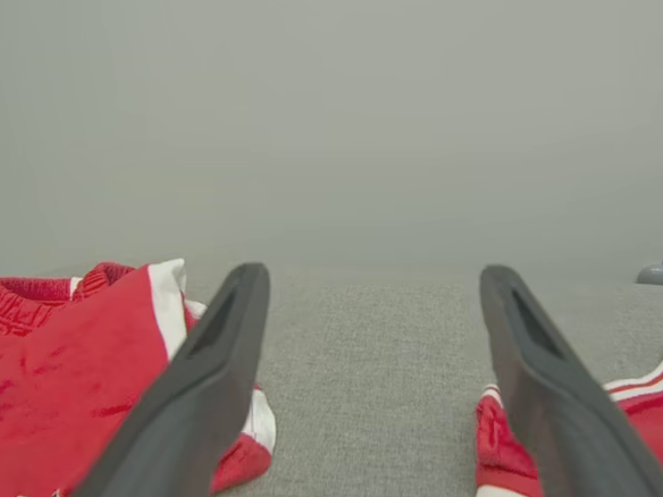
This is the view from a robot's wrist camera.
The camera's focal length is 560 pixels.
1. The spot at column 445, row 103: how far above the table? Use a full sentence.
Measured up from the table, the spot at column 445, row 103 is at 3.1 inches.
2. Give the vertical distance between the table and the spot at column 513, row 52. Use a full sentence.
Measured up from the table, the spot at column 513, row 52 is at 5.4 inches.
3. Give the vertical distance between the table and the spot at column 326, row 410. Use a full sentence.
The spot at column 326, row 410 is 0.0 inches above the table.
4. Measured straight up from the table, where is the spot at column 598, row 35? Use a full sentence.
The spot at column 598, row 35 is 6.2 inches above the table.
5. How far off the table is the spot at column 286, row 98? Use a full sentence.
Relative to the table, the height of the spot at column 286, row 98 is 3.2 inches.
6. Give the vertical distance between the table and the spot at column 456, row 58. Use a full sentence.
The spot at column 456, row 58 is 5.1 inches above the table.
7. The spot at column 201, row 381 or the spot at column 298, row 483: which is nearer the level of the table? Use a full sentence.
Of the spot at column 201, row 381 and the spot at column 298, row 483, the spot at column 298, row 483 is lower.
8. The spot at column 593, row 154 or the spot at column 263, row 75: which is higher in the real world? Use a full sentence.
The one that's higher is the spot at column 263, row 75.
